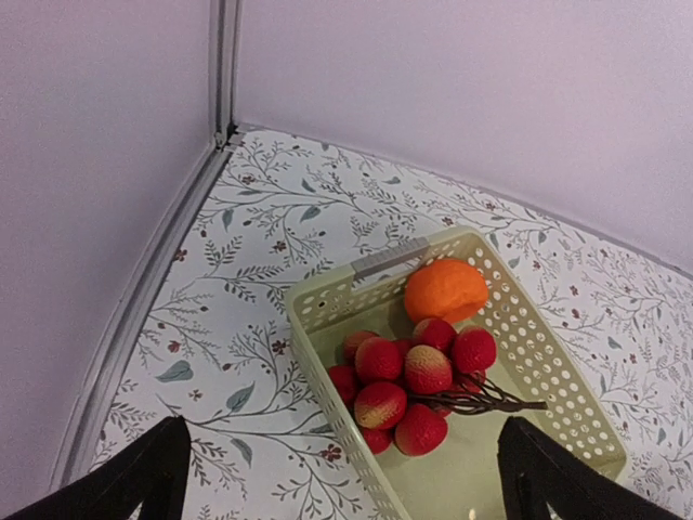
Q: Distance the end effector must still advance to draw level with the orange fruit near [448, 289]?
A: 209 mm.
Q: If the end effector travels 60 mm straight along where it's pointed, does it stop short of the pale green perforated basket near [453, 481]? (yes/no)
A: Yes.
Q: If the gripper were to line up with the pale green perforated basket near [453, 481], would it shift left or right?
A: Right.
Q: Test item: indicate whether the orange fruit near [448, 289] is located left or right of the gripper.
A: Right.
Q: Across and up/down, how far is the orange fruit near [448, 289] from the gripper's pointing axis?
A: 92 mm right / 75 mm down.
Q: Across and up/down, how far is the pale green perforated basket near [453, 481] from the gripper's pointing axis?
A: 98 mm right / 215 mm down.
